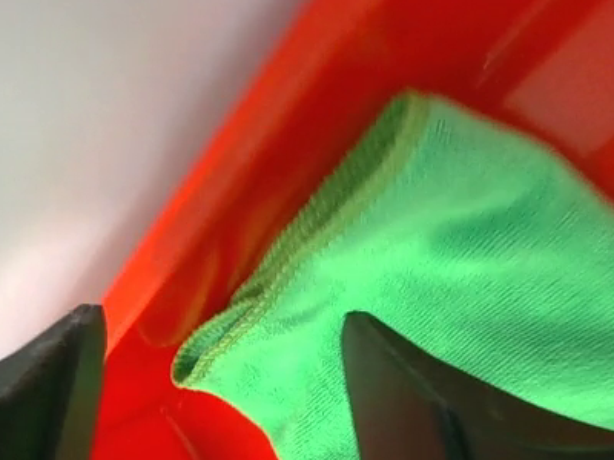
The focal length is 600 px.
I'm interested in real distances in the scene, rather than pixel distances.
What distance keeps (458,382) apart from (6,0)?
0.103 meters

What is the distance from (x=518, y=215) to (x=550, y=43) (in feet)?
0.161

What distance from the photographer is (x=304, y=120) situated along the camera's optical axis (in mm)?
152

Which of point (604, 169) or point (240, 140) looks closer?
point (240, 140)

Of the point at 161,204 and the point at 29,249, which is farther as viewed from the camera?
the point at 161,204

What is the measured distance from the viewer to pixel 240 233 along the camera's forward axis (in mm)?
178

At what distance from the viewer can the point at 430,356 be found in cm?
11.3

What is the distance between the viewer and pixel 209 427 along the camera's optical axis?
0.863 feet

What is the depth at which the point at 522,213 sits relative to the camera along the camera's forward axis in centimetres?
17.3

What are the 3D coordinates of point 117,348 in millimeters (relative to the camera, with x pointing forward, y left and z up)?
(183, 59, -37)

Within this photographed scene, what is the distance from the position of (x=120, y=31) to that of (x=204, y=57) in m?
0.032

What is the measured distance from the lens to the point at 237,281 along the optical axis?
0.201 m

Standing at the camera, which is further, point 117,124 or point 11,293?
point 11,293

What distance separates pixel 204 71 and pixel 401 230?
72 mm

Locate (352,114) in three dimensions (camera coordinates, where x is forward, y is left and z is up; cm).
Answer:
(16.4, -1.2, 3.1)

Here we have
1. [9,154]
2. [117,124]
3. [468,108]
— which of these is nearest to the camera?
[9,154]

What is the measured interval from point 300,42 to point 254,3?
0.93 inches

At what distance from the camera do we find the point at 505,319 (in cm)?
17.9

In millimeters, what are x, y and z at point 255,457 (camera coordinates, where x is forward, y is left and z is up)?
(255, 22, -98)

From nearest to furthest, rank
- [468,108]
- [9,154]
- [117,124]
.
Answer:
1. [9,154]
2. [117,124]
3. [468,108]

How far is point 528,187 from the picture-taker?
0.172m

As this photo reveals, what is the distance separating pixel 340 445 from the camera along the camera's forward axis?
21.4 centimetres

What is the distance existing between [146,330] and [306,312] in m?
0.052
